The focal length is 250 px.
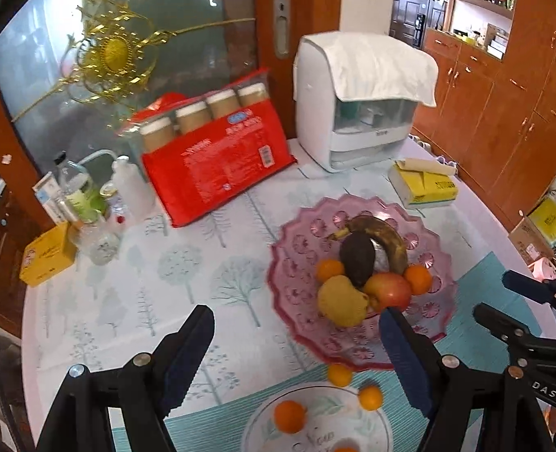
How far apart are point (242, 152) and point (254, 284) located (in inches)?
9.54

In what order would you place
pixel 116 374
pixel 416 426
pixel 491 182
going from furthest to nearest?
pixel 491 182, pixel 416 426, pixel 116 374

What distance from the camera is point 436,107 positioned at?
1619 millimetres

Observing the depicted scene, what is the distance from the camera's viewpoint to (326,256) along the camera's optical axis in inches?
15.63

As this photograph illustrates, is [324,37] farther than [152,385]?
Yes

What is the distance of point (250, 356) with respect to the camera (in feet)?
1.038

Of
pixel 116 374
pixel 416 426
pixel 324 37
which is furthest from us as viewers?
pixel 324 37

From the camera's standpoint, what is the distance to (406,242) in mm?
378

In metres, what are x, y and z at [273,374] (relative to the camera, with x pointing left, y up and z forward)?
(0.008, -0.201, 0.300)

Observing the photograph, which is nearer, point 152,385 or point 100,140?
point 152,385

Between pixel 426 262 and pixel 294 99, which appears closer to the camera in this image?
pixel 426 262

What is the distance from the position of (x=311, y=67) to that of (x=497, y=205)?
1.850 metres

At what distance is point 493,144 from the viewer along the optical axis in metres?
1.228

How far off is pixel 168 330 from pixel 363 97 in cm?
49.1

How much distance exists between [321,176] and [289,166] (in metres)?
0.080

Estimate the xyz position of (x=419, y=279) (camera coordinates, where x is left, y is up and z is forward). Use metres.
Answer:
(-0.199, -0.073, 0.309)

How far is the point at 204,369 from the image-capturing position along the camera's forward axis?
30.4cm

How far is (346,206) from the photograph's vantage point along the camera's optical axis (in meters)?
0.407

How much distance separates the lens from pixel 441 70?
138.9 cm

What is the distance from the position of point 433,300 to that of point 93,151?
2.445ft

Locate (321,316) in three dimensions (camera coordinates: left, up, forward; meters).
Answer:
(-0.059, -0.125, 0.328)

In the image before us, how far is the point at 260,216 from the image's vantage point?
47.5 centimetres

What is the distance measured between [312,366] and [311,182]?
1.190ft
